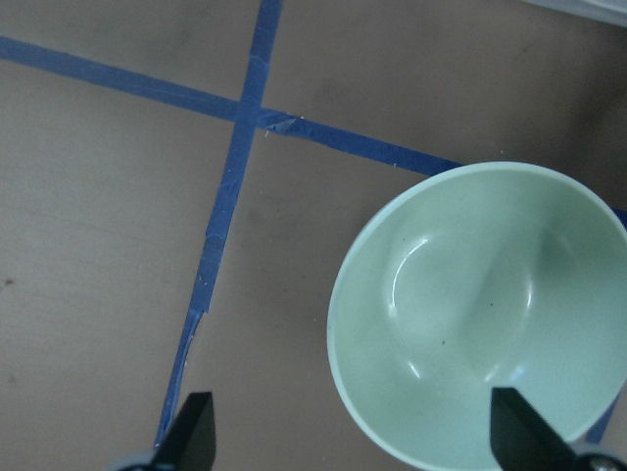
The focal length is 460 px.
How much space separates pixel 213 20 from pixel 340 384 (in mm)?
171

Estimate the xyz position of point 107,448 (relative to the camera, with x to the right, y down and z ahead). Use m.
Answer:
(-0.112, 0.114, 0.243)

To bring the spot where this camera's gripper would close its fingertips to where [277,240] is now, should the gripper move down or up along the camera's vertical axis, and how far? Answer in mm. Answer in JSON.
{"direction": "up", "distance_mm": 55}

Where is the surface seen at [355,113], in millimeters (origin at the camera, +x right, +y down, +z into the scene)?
(19, -59, 221)

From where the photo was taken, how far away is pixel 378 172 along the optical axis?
22.7 centimetres

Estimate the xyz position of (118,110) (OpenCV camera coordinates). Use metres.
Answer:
(-0.093, -0.059, 0.213)

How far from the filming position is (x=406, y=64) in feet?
0.72

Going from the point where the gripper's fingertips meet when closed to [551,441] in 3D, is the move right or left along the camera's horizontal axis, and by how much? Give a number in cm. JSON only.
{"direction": "right", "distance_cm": 4.6}

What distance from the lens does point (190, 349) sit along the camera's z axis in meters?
0.24

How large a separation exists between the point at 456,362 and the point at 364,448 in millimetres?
71

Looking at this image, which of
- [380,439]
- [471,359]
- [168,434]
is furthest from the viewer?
[471,359]

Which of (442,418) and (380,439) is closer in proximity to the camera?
(380,439)

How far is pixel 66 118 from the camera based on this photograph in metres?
0.21

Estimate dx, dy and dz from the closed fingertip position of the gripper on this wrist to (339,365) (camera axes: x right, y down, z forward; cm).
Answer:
(-0.2, -0.4, 2.8)

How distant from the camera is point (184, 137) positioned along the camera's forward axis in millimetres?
218

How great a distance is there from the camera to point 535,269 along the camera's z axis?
22.7 cm

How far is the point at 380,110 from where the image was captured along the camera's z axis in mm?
222

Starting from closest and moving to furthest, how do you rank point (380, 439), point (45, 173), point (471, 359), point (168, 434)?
point (168, 434)
point (380, 439)
point (45, 173)
point (471, 359)

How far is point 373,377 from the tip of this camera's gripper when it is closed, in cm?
5.8

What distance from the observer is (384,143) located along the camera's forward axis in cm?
22.4

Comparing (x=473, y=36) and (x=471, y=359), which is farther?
(x=471, y=359)

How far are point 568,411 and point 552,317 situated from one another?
43 millimetres

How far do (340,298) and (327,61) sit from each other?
113mm

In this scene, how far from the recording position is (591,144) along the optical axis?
0.23m

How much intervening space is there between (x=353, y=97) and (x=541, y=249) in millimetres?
117

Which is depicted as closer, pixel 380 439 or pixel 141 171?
pixel 380 439

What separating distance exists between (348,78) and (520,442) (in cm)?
16.7
